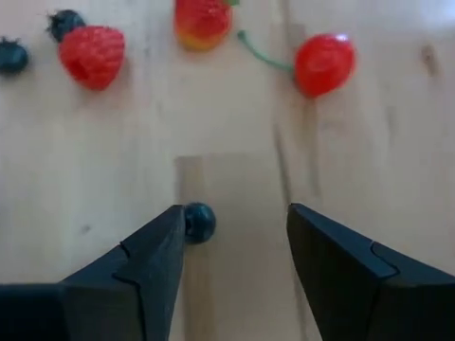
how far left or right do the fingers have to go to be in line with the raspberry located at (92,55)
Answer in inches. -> 2.2 inches left.
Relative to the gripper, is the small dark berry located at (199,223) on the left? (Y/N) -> Y.
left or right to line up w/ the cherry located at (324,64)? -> Right.
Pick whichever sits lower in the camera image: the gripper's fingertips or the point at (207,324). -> The point at (207,324).
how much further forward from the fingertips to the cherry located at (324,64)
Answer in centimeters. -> Approximately 3.6 centimeters.
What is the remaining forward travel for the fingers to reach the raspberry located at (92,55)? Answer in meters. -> Approximately 0.026 meters.
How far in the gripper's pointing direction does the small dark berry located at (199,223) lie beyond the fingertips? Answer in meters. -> Approximately 0.006 meters.
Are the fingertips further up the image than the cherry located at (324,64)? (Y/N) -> N.
